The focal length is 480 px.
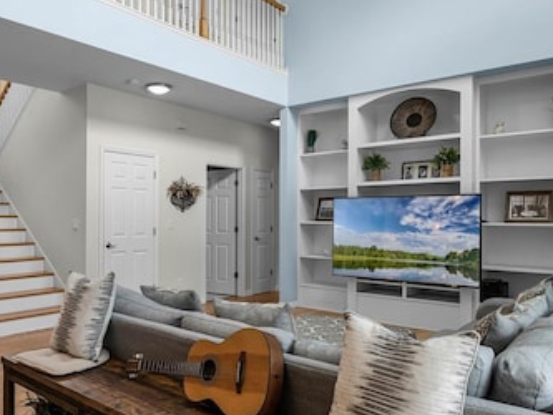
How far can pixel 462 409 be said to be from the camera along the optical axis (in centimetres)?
145

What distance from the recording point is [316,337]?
4835mm

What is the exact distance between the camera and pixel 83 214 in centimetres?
554

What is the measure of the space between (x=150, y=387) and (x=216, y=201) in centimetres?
562

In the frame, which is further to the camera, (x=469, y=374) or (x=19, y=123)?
(x=19, y=123)

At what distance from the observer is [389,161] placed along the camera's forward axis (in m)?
6.05

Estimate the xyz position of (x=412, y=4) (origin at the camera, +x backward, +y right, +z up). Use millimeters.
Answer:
(-5549, 1471, 2242)

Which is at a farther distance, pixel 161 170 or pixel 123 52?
pixel 161 170

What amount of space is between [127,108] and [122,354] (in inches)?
162

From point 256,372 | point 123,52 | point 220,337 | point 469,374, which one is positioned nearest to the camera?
point 469,374

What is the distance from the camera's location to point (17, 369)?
95.3 inches

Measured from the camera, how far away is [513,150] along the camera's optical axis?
5318 millimetres

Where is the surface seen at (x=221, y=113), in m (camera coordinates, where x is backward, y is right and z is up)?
(-7.02, -0.83, 1.36)

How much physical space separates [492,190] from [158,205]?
13.1 ft

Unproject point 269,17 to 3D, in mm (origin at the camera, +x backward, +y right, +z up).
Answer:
(-6314, -117, 2456)

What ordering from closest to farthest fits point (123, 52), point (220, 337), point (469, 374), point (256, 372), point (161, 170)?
point (469, 374) → point (256, 372) → point (220, 337) → point (123, 52) → point (161, 170)

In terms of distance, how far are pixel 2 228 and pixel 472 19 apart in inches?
243

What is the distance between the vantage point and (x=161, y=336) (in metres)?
2.31

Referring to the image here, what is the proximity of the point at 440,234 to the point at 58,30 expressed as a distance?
13.4 feet

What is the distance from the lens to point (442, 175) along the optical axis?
17.9 ft

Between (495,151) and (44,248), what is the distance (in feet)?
18.1

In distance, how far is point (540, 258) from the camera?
17.0 ft
